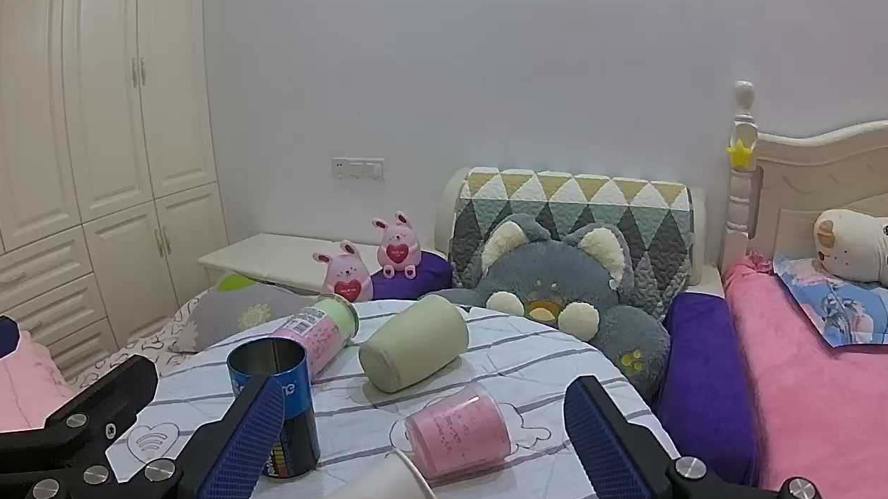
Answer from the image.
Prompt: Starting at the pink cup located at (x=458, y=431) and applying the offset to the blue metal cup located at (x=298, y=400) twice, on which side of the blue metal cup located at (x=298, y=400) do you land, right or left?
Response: left

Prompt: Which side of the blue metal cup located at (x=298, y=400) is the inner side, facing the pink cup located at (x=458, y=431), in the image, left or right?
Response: right

